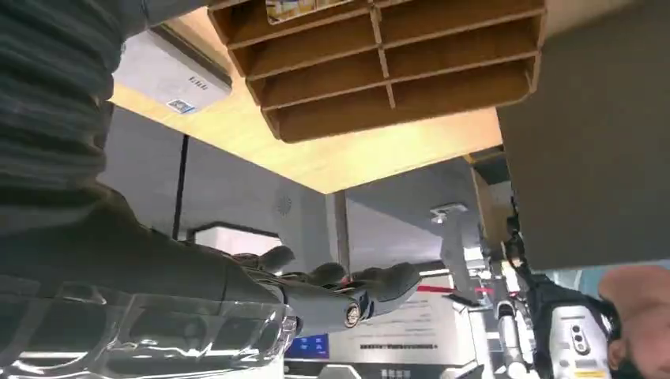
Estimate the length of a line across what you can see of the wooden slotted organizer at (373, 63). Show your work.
True size ≈ 21.2 cm
Edges: (239, 71), (538, 71)
Apparent size = 538 - 239 = 299 px
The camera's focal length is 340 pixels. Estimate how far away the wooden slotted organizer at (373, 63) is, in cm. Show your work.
Depth = focal length · true size / apparent size = 340 · 21.2 / 299 = 24.1 cm
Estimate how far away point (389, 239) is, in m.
4.887
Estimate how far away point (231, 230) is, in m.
3.619
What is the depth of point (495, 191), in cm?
302.7
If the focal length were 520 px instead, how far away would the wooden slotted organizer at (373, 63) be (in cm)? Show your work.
Depth = focal length · true size / apparent size = 520 · 21.2 / 299 = 36.9 cm
